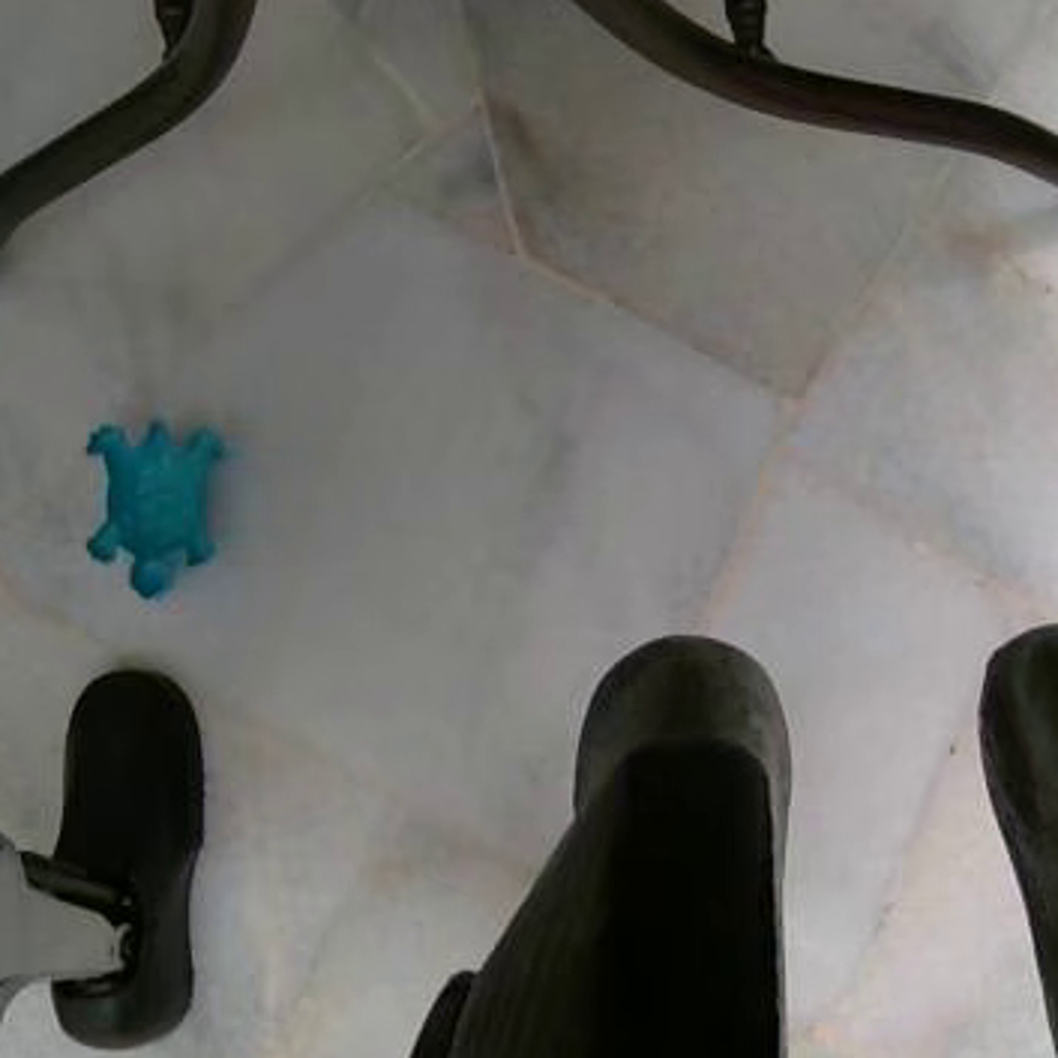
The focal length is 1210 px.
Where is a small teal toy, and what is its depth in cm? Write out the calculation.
Pixel: (160, 475)
Endpoints: (155, 424), (155, 597)
Span in the image = 597 − 424 = 173 px
Real span ≈ 9.2 cm
Distance from the camera = focal length × real span / span in the image = 1210 × 9.2 / 173 = 64.3 cm
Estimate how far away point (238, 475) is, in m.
0.650
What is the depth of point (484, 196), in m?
0.652
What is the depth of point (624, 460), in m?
0.648
